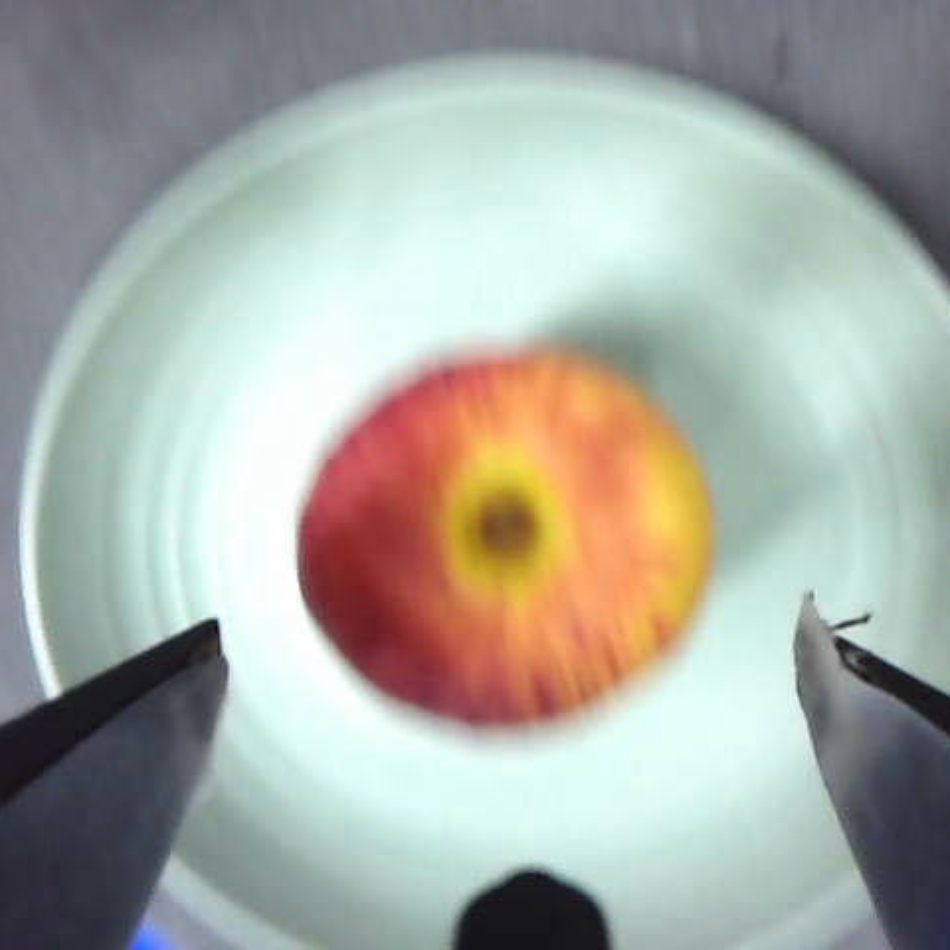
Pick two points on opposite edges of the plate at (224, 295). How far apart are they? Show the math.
Actual span ≈ 18.1 cm
Opposite edges: (524, 56), (524, 867)
Span in the image = 867 - 56 = 811 px
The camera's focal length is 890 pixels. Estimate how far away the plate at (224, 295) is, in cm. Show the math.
Distance = focal length × actual span / span in the image = 890 × 18.1 / 811 = 19.9 cm
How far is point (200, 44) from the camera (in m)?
0.20
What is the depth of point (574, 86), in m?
0.17
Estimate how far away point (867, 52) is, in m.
0.19
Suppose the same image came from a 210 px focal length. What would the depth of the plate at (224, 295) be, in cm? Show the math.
Distance = focal length × actual span / span in the image = 210 × 18.1 / 811 = 4.7 cm
